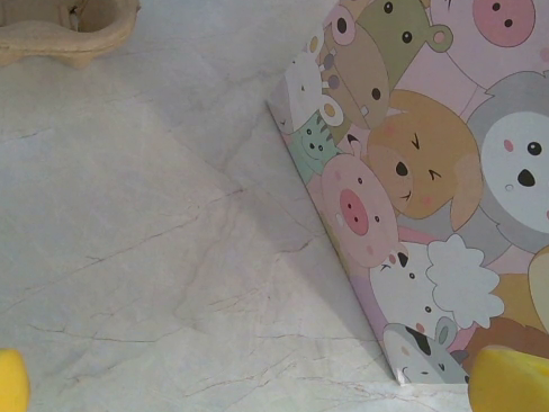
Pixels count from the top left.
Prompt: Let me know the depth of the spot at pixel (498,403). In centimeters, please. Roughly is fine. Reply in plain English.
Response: From where the picture was taken, the spot at pixel (498,403) is about 9 centimeters away.

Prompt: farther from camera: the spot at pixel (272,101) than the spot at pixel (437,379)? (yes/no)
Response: Yes.

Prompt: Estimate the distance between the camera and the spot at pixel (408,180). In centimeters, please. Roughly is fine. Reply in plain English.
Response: Judging by eye, the spot at pixel (408,180) is 22 centimeters from the camera.

